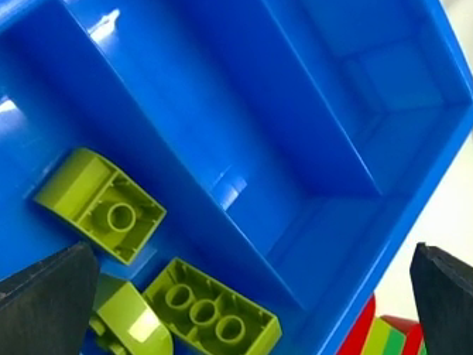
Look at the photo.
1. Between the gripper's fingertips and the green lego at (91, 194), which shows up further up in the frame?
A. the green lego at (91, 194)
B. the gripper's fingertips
A.
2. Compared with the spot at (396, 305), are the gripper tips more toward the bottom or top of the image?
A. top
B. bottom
A.
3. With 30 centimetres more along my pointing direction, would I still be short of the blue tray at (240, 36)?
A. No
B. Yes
A.
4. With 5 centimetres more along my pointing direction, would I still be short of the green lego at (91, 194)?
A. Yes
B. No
A.
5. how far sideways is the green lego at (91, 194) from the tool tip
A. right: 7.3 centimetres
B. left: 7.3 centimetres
B.
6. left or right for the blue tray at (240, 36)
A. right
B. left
B.
